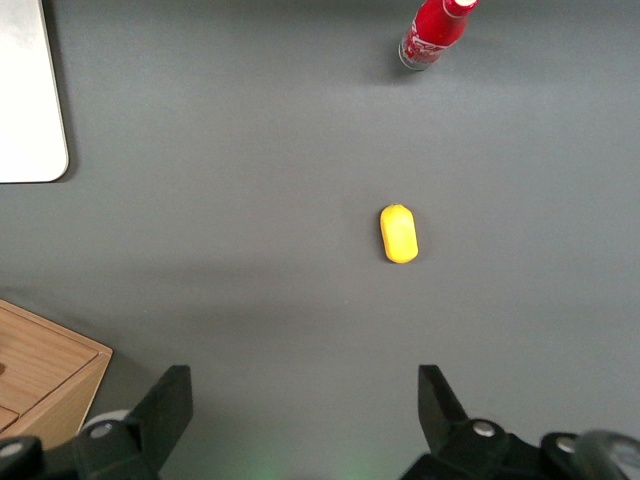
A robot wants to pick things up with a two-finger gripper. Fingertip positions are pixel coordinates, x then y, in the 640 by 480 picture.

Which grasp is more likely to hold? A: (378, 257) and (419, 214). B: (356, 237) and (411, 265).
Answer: A

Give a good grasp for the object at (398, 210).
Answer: [[374, 237], [418, 227]]

